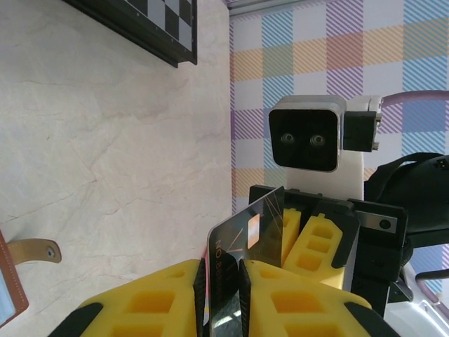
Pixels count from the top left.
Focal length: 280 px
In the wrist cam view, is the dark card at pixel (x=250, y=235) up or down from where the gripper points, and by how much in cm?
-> Up by 0.3 cm
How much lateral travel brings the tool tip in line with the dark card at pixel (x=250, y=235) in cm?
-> Right by 1.1 cm
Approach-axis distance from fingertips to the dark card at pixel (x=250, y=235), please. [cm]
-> 1.6 cm
